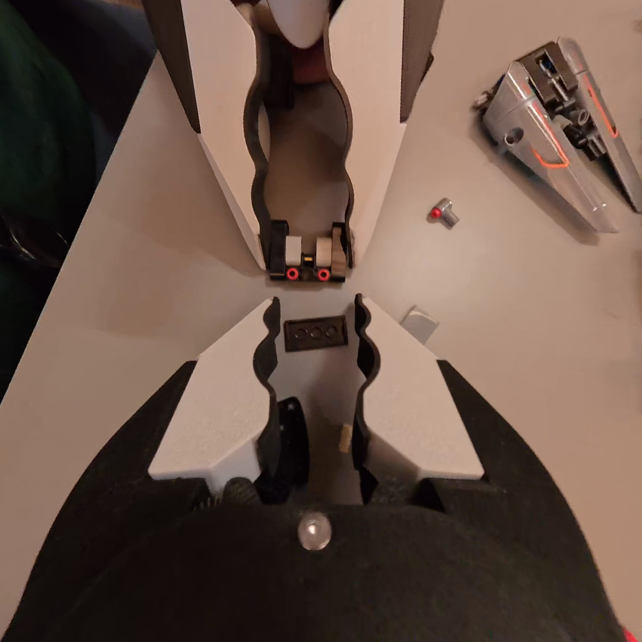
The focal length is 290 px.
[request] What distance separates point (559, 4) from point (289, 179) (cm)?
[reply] My estimate is 22.0 cm.
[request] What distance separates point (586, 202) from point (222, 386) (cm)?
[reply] My estimate is 20.5 cm.
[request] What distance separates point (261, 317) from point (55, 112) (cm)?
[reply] My estimate is 20.2 cm.
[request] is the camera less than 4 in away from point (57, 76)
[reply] nope
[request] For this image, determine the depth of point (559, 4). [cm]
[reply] 20.2 cm.
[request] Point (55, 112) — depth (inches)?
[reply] 7.2 in from the camera.
